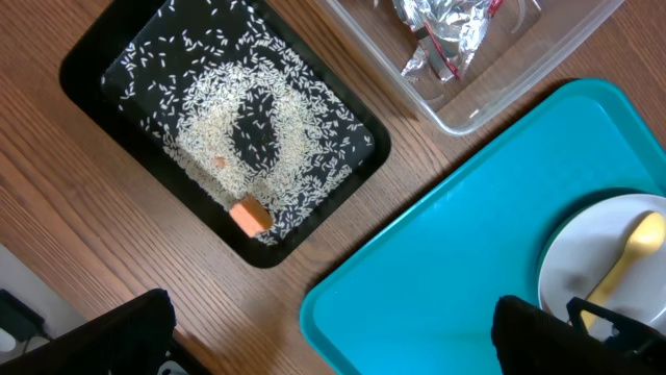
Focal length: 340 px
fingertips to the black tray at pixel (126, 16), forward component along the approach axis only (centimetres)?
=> 27.3 centimeters.
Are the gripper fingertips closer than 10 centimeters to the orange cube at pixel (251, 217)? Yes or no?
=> No.
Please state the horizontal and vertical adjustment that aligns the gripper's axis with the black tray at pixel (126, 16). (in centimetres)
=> Left by 19.1 centimeters; up by 7.9 centimeters.
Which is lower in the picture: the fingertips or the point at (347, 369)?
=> The point at (347, 369).
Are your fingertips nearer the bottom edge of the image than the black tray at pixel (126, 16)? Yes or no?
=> Yes.
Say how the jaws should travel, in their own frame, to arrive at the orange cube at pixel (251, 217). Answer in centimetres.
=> Left by 7.9 centimeters; down by 9.5 centimeters; forward by 20.7 centimeters.
